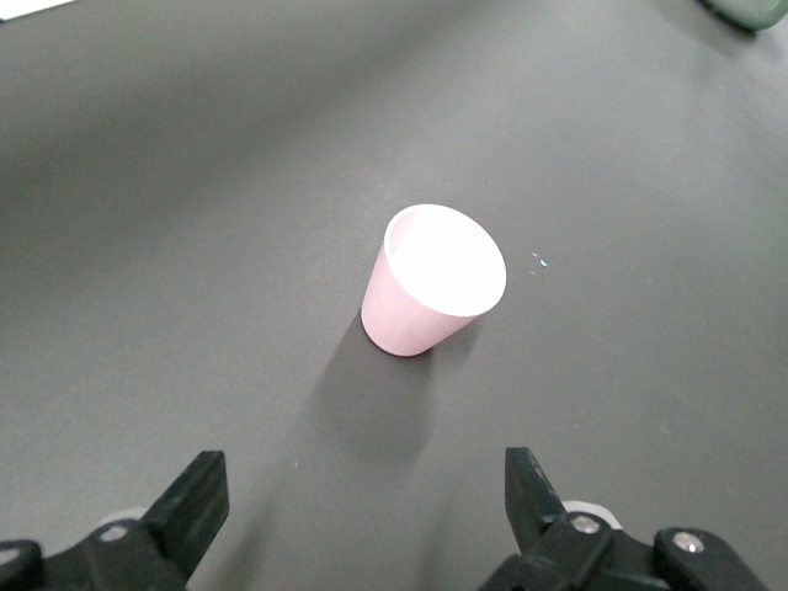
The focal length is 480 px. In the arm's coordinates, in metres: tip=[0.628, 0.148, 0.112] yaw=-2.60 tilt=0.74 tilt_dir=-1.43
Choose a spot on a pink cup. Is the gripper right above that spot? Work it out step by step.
Pink cup: at (438, 273)
Spot straight below the gripper: (311, 525)
Error right in the picture ≈ 0.062 m
Error up in the picture ≈ 0.145 m
Picture right, in the arm's axes = (cos(yaw), sin(yaw)) = (cos(-2.60), sin(-2.60)) = (-0.857, -0.516)
Picture up, in the arm's axes = (-sin(yaw), cos(yaw)) = (0.516, -0.857)
Move = error right × picture right + error up × picture up = 0.062 × (-0.857, -0.516) + 0.145 × (0.516, -0.857) = (0.022, -0.156) m
New position = tip + move = (0.628, 0.148) + (0.022, -0.156) = (0.650, -0.008) m
Length of the move = √(0.022² + (-0.156)²) = 0.158 m
Lined up (within 0.02 m)? 0.158 ≥ 0.02, so no
